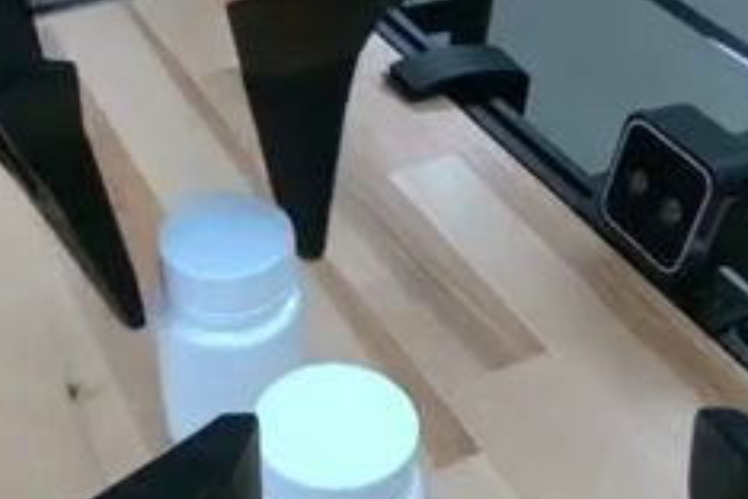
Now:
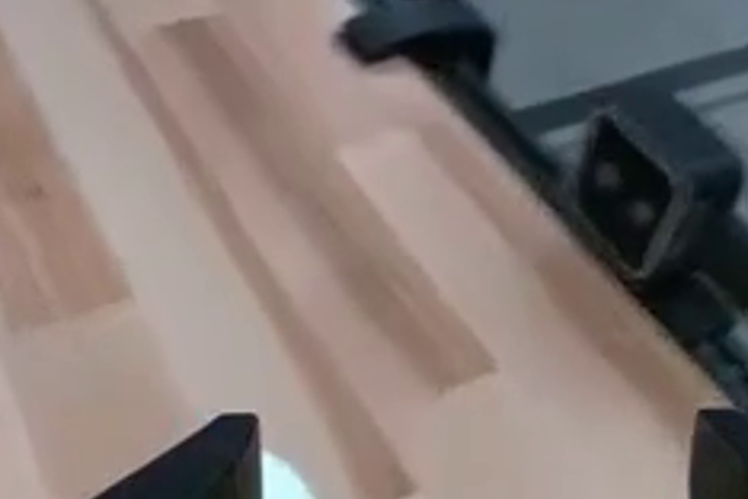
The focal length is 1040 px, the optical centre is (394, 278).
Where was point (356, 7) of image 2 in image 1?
[400, 53]
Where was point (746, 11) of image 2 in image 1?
[745, 99]
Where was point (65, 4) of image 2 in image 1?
[136, 53]
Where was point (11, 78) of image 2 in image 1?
[91, 114]
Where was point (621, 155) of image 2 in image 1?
[650, 159]
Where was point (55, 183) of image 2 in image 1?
[137, 200]
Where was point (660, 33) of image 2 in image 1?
hidden
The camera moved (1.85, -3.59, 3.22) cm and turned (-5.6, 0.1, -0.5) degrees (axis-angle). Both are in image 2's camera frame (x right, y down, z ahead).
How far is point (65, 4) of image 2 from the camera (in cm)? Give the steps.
Match in image 1: (136, 53)
Lens distortion: small
With the camera's turn undone = (136, 53) rotated by (5.6, -0.1, 0.5) degrees = (130, -59)
Shift in x = 130 - 65 = 65 px
Pixels from centre = 130 - 394 = -264 px
Depth = (focal length × move right - pixels from centre × move ahead) / shift = (1040 × 1.85 - (-264) × 3.22) / 65 = (1924 - (-850.08)) / 65 = 2774.08 / 65 = 42.7 cm
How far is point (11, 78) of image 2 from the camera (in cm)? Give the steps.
Match in image 1: (91, 114)
Lens distortion: small
With the camera's turn undone = (91, 114) rotated by (5.6, -0.1, 0.5) degrees = (85, 5)
Shift in x = 85 - 11 = 74 px
Pixels from centre = 85 - 394 = -309 px
Depth = (focal length × move right - pixels from centre × move ahead) / shift = (1040 × 1.85 - (-309) × 3.22) / 74 = (1924 - (-994.98)) / 74 = 2918.98 / 74 = 39.4 cm
